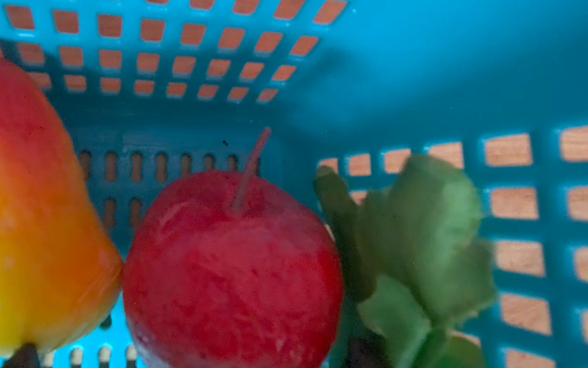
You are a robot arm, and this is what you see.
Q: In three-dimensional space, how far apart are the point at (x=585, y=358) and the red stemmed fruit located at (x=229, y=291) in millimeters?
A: Approx. 66 millimeters
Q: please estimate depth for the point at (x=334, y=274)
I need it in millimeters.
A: Approx. 99 millimeters
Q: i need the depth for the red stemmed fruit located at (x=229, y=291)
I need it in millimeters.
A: Approx. 86 millimeters
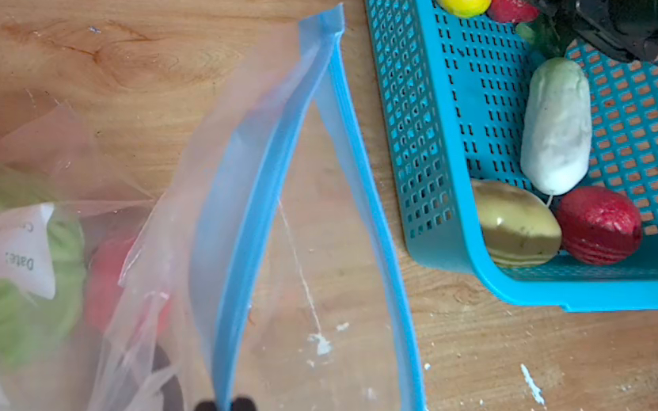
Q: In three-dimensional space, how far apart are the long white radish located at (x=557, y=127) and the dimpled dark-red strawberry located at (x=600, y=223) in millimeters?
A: Approx. 77 millimeters
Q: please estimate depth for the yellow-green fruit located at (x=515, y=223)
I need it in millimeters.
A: Approx. 417 millimeters
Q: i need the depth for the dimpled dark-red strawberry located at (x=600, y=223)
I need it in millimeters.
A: Approx. 471 millimeters
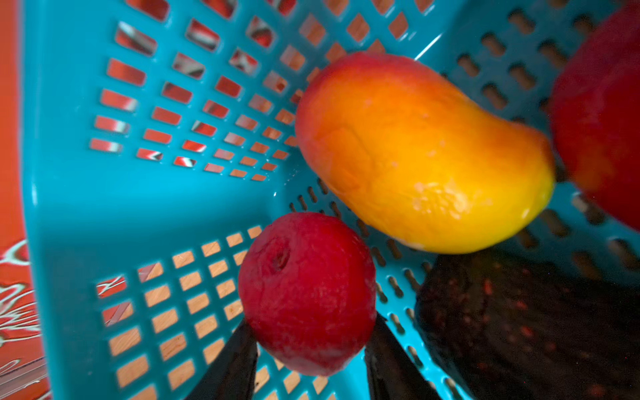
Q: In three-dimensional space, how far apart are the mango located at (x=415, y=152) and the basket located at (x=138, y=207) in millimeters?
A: Approx. 119 millimeters
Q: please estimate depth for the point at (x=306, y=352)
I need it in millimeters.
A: Approx. 74 millimeters
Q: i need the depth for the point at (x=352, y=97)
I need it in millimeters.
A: Approx. 67 millimeters
